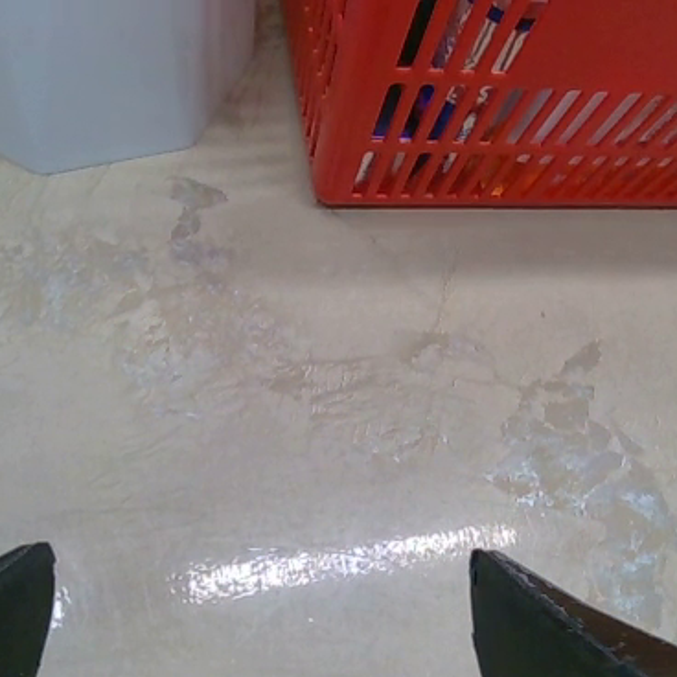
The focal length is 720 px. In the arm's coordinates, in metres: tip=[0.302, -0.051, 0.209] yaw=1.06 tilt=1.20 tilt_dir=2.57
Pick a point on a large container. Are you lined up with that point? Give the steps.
Large container: at (63, 83)
Where the gripper would land if lowered vertically: (208, 643)
Gap right in the picture ~ -0.084 m
Gap up in the picture ~ 0.254 m
Picture right, in the arm's axes = (cos(yaw), sin(yaw)) = (cos(1.06), sin(1.06)) = (0.489, 0.872)
Picture up, in the arm's axes = (-sin(yaw), cos(yaw)) = (-0.872, 0.489)
Move = gap right * picture right + gap up * picture up = -0.084 * (0.489, 0.872) + 0.254 * (-0.872, 0.489) = (-0.263, 0.051) m
Target = tip + move = (0.302, -0.051) + (-0.263, 0.051) = (0.039, 0.000) m
Length of the move = sqrt((-0.263)**2 + 0.051**2) = 0.268 m
Lined up (within 0.02 m)? 0.268 >= 0.02, so no
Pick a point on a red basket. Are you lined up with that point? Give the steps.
Red basket: at (657, 102)
Where the gripper would land if lowered vertically: (208, 643)
Gap right in the picture ~ 0.205 m
Gap up in the picture ~ 0.252 m
Picture right, in the arm's axes = (cos(yaw), sin(yaw)) = (cos(1.06), sin(1.06)) = (0.489, 0.872)
Picture up, in the arm's axes = (-sin(yaw), cos(yaw)) = (-0.872, 0.489)
Move = gap right * picture right + gap up * picture up = 0.205 * (0.489, 0.872) + 0.252 * (-0.872, 0.489) = (-0.119, 0.302) m
Target = tip + move = (0.302, -0.051) + (-0.119, 0.302) = (0.183, 0.251) m
Length of the move = sqrt((-0.119)**2 + 0.302**2) = 0.325 m
Lined up (within 0.02 m)? 0.325 >= 0.02, so no
